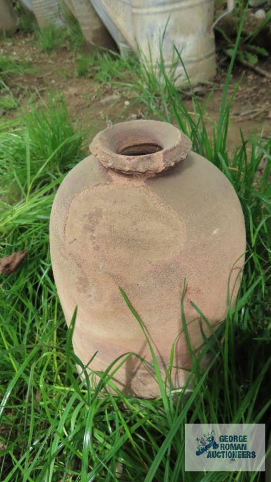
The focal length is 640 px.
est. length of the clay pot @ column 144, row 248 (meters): 0.352
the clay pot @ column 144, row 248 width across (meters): 0.246
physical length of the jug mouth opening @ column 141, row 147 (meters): 0.133
